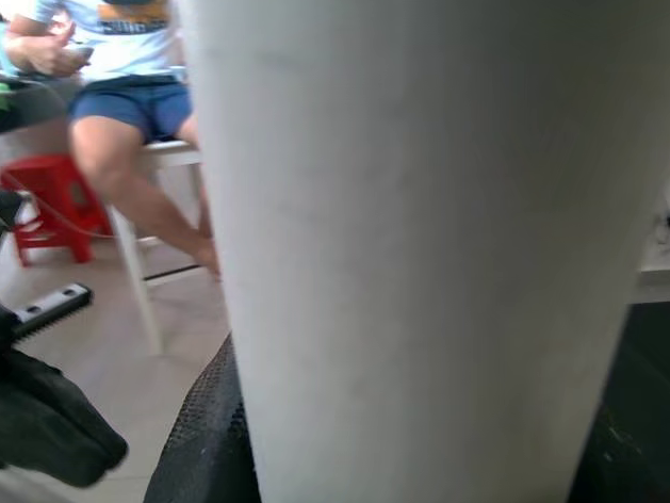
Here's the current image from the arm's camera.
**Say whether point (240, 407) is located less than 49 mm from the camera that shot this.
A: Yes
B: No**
B

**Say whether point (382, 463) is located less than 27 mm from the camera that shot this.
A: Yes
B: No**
B

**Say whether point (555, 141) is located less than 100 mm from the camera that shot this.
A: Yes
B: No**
A

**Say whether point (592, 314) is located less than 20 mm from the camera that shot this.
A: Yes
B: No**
B

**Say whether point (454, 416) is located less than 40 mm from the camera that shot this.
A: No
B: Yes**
A

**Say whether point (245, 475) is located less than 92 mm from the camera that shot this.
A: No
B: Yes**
B

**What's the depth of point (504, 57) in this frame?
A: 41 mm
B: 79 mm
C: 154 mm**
A

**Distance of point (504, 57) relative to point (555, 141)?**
10 mm

